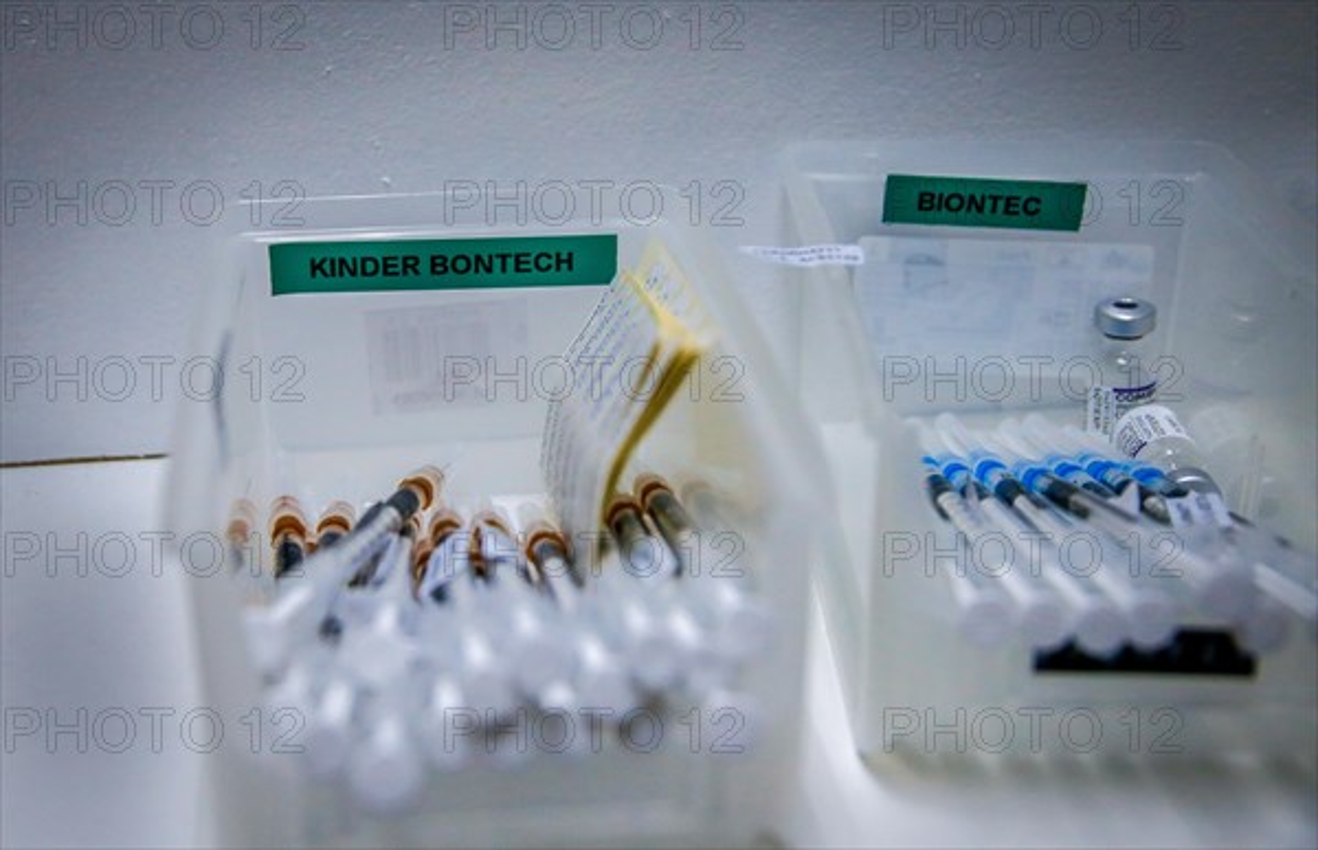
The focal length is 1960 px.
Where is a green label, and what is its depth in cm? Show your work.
Pixel: (438, 264)
Edges: (271, 269), (613, 260)
Size in pixels = √((613 - 271)² + (269 - 260)²) = 342 px
Physical size ≈ 8.1 cm
Depth = focal length × physical size / size in pixels = 1960 × 8.1 / 342 = 46.4 cm
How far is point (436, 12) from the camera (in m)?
0.473
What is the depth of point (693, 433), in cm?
41.7
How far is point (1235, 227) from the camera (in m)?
0.480
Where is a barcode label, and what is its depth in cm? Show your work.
Pixel: (442, 354)
Edges: (370, 376), (526, 326)
Size in pixels = √((526 - 370)² + (376 - 326)²) = 164 px
Physical size ≈ 4.0 cm
Depth = focal length × physical size / size in pixels = 1960 × 4.0 / 164 = 47.8 cm
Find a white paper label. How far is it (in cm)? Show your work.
Pixel: (618, 383)
Edges: (563, 528), (673, 262)
Size in pixels = √((673 - 563)² + (528 - 262)²) = 288 px
Physical size ≈ 6.0 cm
Depth = focal length × physical size / size in pixels = 1960 × 6.0 / 288 = 40.8 cm
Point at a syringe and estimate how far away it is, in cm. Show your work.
Pixel: (1141, 537)
Edges: (998, 438), (1248, 605)
Size in pixels = √((1248 - 998)² + (605 - 438)²) = 301 px
Physical size ≈ 5.8 cm
Depth = focal length × physical size / size in pixels = 1960 × 5.8 / 301 = 37.8 cm
